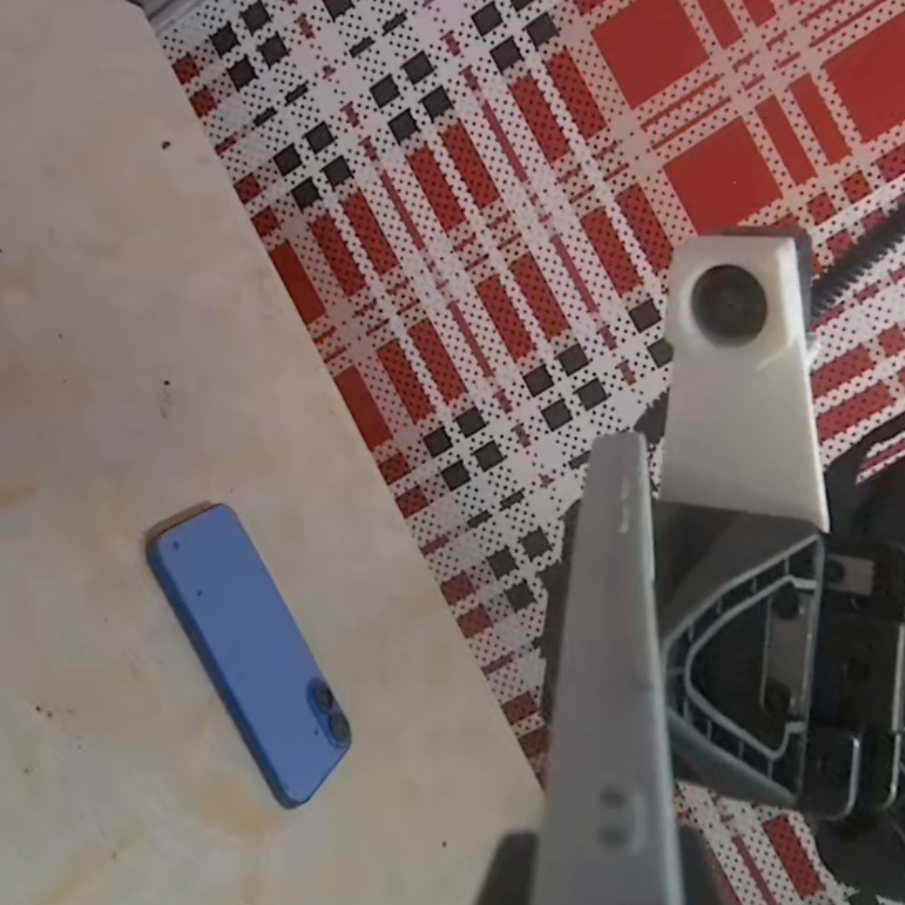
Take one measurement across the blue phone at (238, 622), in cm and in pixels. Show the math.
True size ≈ 14.7 cm
Edge pixels: (181, 518), (324, 780)
Size in pixels = √((324 - 181)² + (780 - 518)²) = 298 px
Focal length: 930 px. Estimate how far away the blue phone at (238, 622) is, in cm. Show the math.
Distance = focal length × true size / size in pixels = 930 × 14.7 / 298 = 45.9 cm
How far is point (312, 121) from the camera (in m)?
0.77
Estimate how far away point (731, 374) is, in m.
0.26
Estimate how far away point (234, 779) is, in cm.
44.0
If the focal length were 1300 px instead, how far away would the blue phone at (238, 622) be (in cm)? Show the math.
Distance = focal length × true size / size in pixels = 1300 × 14.7 / 298 = 64.1 cm
